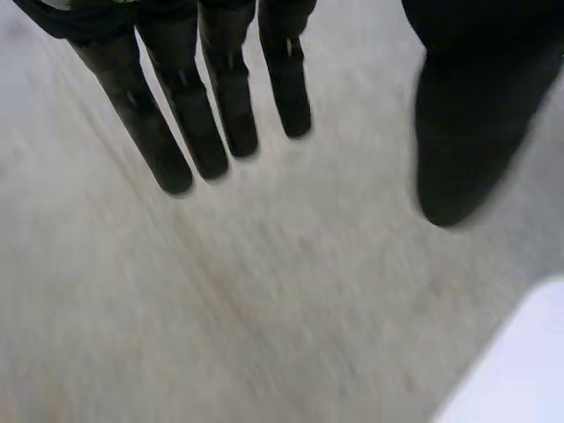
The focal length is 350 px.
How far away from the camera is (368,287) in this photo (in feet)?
2.241

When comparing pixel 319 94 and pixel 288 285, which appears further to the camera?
pixel 319 94

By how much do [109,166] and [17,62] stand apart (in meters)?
0.269

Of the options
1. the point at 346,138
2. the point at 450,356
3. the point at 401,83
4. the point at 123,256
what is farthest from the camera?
the point at 401,83

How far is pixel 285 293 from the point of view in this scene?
628 mm

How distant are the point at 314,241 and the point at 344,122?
324 mm

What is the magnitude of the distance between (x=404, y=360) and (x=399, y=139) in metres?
0.517

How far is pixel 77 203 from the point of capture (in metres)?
0.575

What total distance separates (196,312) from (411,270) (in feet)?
1.469

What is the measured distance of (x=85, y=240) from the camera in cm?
55.8

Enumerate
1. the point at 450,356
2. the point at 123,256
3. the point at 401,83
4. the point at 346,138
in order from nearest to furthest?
the point at 123,256 → the point at 450,356 → the point at 346,138 → the point at 401,83

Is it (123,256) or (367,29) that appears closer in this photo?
(123,256)

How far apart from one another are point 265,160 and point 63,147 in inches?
14.54

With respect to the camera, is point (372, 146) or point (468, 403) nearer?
point (468, 403)

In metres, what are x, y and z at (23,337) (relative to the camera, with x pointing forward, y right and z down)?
(0.485, -0.367, 0.175)

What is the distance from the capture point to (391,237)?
0.746 m

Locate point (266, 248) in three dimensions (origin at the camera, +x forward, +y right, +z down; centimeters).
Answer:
(65.0, -3.1, 6.5)

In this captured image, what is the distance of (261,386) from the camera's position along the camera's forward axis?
55.7 cm

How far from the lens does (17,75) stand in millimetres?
625

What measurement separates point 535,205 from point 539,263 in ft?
0.568

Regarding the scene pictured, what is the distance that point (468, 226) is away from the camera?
0.826m

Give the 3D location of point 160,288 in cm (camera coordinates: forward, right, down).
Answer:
(56.6, -20.0, 12.2)

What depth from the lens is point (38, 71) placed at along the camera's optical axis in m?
0.641
